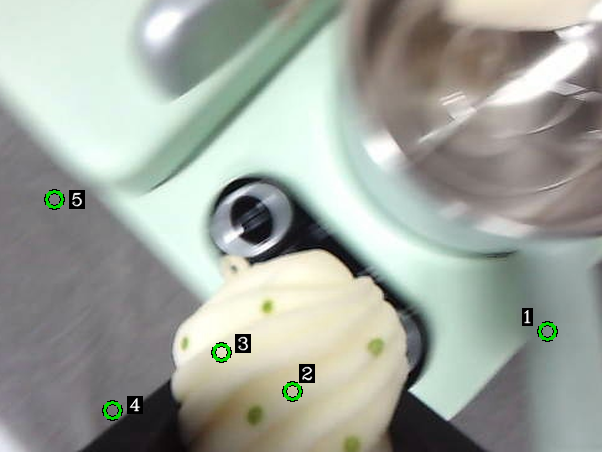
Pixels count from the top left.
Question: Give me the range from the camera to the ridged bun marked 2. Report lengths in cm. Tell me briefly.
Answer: Looks like 9.3 centimeters.

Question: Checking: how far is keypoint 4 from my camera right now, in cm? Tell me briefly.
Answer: Roughly 32.3 centimeters from the viewpoint.

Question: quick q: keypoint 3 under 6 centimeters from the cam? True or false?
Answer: false

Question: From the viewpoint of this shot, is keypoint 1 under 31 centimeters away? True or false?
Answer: true

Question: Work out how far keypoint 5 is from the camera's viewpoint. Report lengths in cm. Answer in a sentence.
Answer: I'd estimate 34.0 centimeters.

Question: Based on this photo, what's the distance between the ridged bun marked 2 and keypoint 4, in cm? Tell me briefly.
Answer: Around 26.8 centimeters, point to point.

